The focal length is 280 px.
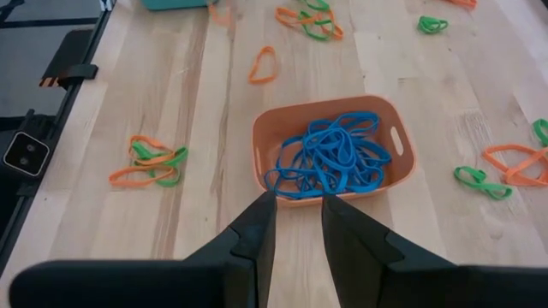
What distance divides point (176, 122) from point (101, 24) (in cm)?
27.7

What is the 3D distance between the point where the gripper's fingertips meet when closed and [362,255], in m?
0.04

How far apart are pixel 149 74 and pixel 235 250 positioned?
1.395ft

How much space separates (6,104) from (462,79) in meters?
2.06

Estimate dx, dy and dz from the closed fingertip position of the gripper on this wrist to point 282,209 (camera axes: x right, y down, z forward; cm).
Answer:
(-0.3, 4.1, 19.8)

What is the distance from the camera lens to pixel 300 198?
29.8cm

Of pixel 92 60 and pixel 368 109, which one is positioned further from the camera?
pixel 92 60

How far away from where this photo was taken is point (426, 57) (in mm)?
396

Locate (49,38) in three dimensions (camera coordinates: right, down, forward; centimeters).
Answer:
(-143.8, -74.0, 174.4)

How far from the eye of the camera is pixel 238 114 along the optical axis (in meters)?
0.37

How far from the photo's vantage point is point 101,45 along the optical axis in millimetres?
456

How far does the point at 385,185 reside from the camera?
11.70 inches

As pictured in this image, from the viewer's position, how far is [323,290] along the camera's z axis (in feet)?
0.88

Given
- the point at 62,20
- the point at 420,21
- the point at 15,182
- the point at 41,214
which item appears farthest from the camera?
the point at 62,20

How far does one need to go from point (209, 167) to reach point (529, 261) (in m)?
0.35

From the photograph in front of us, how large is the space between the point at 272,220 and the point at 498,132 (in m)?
0.37

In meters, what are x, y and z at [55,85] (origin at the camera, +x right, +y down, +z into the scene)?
(-1.236, -0.389, 1.539)

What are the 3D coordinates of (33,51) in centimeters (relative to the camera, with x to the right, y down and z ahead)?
(-149.1, -63.9, 169.3)

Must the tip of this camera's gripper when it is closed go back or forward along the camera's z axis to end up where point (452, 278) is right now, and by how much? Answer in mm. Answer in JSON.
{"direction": "back", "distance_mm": 69}

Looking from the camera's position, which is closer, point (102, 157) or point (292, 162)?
point (292, 162)

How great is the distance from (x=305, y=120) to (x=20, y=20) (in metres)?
2.48

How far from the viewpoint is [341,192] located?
27.8 cm

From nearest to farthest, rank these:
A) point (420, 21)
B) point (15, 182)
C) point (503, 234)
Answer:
point (503, 234) < point (15, 182) < point (420, 21)

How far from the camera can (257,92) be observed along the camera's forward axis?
387 millimetres

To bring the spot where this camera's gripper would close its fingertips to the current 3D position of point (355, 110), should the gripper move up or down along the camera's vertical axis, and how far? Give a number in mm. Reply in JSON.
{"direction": "up", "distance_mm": 68}

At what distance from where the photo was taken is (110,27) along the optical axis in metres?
0.48

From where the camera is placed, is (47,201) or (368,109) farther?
(47,201)
